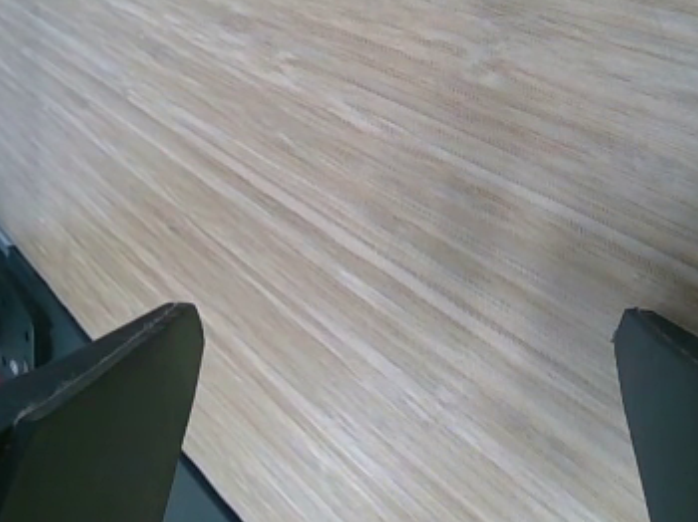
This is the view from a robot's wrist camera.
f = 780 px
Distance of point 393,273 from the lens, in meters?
That's 0.203 m.

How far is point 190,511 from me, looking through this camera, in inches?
Estimated at 12.7 in.

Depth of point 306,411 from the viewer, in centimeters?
24.7 cm, roughly.

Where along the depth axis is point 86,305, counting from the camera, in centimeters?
38.7 cm from the camera.

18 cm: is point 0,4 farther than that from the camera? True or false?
true

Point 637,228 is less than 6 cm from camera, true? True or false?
false

